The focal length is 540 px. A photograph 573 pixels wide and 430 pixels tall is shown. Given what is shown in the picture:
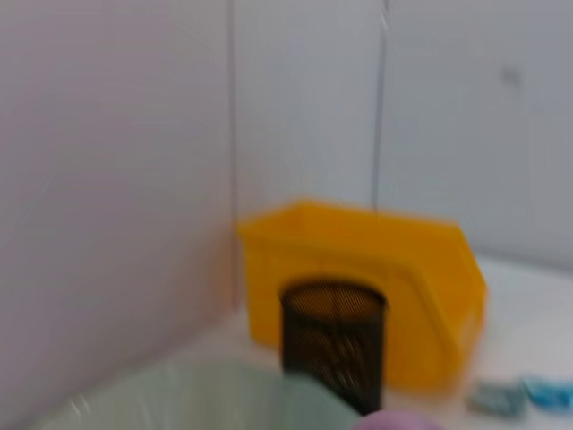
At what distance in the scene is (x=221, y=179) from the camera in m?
0.644

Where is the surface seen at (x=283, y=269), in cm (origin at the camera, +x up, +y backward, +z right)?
(-5.5, -58.0, 0.3)

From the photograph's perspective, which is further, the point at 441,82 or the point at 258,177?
the point at 441,82

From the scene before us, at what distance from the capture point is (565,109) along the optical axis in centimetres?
80.0

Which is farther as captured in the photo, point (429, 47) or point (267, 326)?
point (429, 47)

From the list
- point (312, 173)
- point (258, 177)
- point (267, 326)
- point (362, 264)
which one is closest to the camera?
point (362, 264)

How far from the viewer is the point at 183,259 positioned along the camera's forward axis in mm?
610

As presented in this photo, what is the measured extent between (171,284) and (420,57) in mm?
571

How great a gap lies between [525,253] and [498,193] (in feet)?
0.357

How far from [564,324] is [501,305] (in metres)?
0.077

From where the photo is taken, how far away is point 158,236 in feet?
1.889

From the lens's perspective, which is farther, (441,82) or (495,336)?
(441,82)

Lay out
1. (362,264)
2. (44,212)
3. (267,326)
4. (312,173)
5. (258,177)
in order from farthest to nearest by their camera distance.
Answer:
1. (312,173)
2. (258,177)
3. (267,326)
4. (362,264)
5. (44,212)

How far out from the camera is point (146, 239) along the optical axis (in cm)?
56.3

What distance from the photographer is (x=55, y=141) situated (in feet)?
1.524

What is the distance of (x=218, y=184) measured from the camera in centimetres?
64.0

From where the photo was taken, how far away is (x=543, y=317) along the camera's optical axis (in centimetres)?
68.8

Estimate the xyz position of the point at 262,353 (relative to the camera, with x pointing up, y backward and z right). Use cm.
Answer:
(-15.2, -61.2, -2.0)

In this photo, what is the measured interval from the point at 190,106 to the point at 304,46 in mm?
229

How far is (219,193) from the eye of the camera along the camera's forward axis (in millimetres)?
646

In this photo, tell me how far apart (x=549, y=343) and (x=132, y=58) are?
541 millimetres

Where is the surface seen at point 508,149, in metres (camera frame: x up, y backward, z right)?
(0.106, -0.854, 0.352)

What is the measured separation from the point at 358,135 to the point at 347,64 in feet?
0.401
